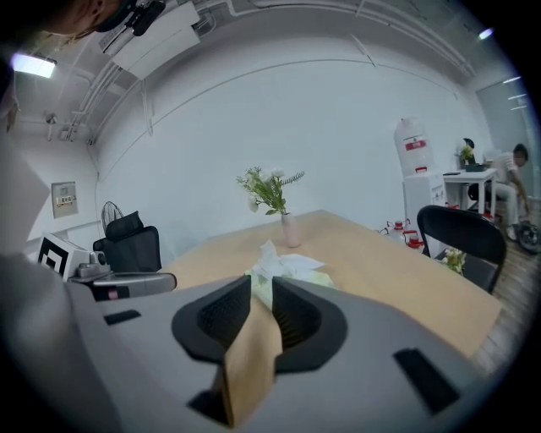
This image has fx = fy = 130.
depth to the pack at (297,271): 215 mm
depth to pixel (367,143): 811 mm
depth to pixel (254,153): 919 mm
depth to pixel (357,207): 913 mm
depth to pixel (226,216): 1028 mm
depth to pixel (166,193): 1053 mm
